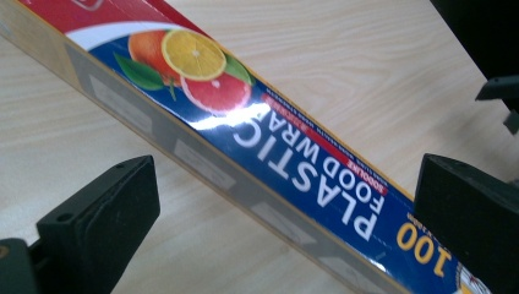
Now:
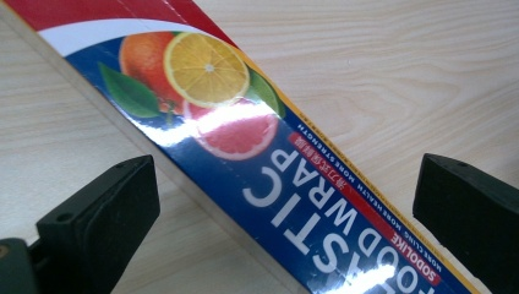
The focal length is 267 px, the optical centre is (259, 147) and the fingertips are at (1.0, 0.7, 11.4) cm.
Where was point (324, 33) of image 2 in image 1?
[276, 37]
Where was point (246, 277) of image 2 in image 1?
[243, 232]
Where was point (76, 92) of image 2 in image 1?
[79, 94]
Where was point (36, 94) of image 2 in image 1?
[44, 99]
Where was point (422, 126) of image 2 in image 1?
[366, 102]
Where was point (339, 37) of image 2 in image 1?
[289, 39]
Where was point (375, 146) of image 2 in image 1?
[330, 120]
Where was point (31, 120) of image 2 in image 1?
[44, 118]
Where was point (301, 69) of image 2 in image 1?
[262, 65]
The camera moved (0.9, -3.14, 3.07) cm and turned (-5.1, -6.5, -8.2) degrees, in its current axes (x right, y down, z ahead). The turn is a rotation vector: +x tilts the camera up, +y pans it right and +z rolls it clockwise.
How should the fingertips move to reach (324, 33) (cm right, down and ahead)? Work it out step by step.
Same point in image 1: (276, 37)
Lens distortion: small
With the camera's turn undone = (276, 37) rotated by (5.1, 6.5, 8.2) degrees = (326, 12)
Disparity in y = 12 - 33 = -21 px
Pixels from centre = 12 - 147 = -135 px
Depth = (focal length × move down - pixels from centre × move ahead) / disparity = (267 × (-3.14) - (-135) × 3.07) / (-21) = (-838.38 - (-414.45)) / (-21) = -423.93 / (-21) = 20.2 cm
Right of the camera = (x - centre x) × depth / focal length = (324 - 259) × 20.2 / 267 = 4.9 cm
Down from the camera = (y - centre y) × depth / focal length = (33 - 147) × 20.2 / 267 = -8.6 cm
From the fingertips = (right, down, depth) - fingertips = (4.9, -8.6, 20.2) - (1.0, 0.7, 11.4) = (3.9, -9.3, 8.8) cm
Between the fingers? no
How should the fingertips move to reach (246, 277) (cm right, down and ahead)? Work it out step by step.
Same point in image 1: (243, 232)
Lens distortion: small
With the camera's turn undone = (243, 232) rotated by (5.1, 6.5, 8.2) degrees = (263, 205)
Disparity in y = 205 - 277 = -72 px
Pixels from centre = 205 - 147 = 58 px
Depth = (focal length × move down - pixels from centre × move ahead) / disparity = (267 × (-3.14) - 58 × 3.07) / (-72) = (-838.38 - 178.06) / (-72) = -1016.44 / (-72) = 14.1 cm
Right of the camera = (x - centre x) × depth / focal length = (246 - 259) × 14.1 / 267 = -0.7 cm
Down from the camera = (y - centre y) × depth / focal length = (277 - 147) × 14.1 / 267 = 6.9 cm
From the fingertips = (right, down, depth) - fingertips = (-0.7, 6.9, 14.1) - (1.0, 0.7, 11.4) = (-1.7, 6.2, 2.7) cm
Between the fingers? no
